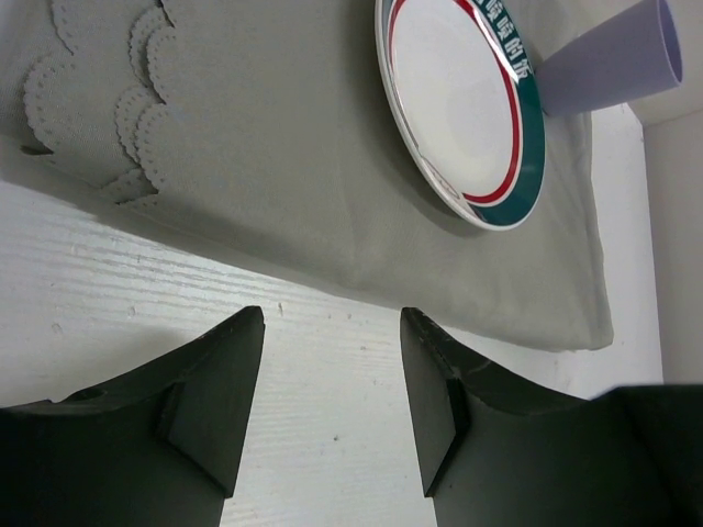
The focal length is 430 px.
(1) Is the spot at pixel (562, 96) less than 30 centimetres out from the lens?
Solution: no
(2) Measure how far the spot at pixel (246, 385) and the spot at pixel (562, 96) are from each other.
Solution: around 40.9 centimetres
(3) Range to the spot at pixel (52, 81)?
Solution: around 12.9 centimetres
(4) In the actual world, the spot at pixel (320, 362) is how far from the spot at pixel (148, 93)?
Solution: around 13.9 centimetres
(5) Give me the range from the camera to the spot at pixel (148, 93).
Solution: around 15.3 centimetres
